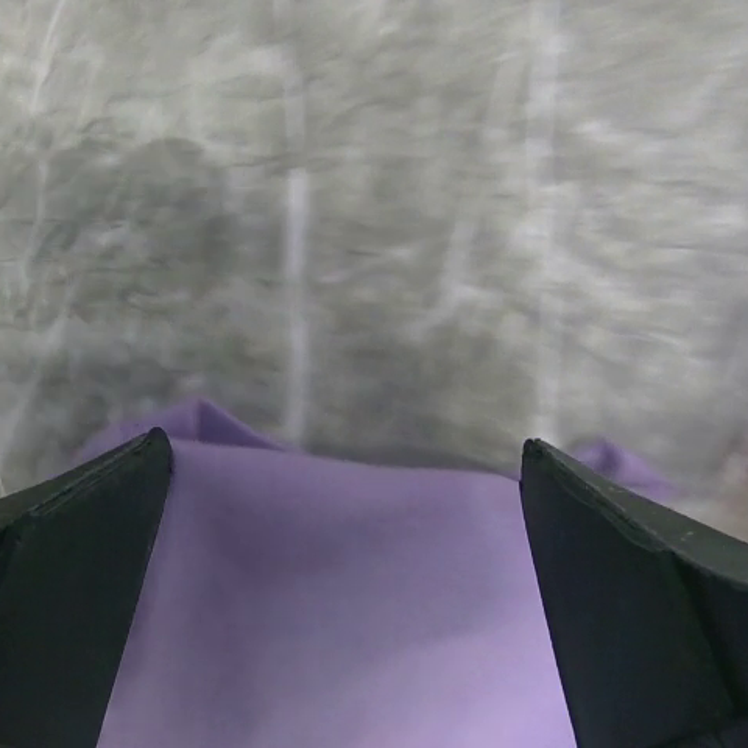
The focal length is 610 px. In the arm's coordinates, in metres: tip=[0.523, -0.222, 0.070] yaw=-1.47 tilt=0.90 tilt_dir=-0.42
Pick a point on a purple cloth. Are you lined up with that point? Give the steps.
Purple cloth: pixel (332, 603)
Where the gripper would land if it went straight down: (270, 417)
Gap right in the image ≈ 0.010 m
Gap up in the image ≈ -0.053 m
Image right, in the arm's axes = (cos(yaw), sin(yaw)) = (cos(-1.47), sin(-1.47)) = (0.101, -0.995)
Image up, in the arm's axes = (-sin(yaw), cos(yaw)) = (0.995, 0.101)
Move = gap right · image right + gap up · image up = 0.010 · (0.101, -0.995) + (-0.053) · (0.995, 0.101) = (-0.052, -0.015) m
New position = tip + move = (0.523, -0.222) + (-0.052, -0.015) = (0.471, -0.237) m
Distance to move = √((-0.052)² + (-0.015)²) = 0.054 m
Lined up (within 0.02 m)? 0.054 ≥ 0.02, so no
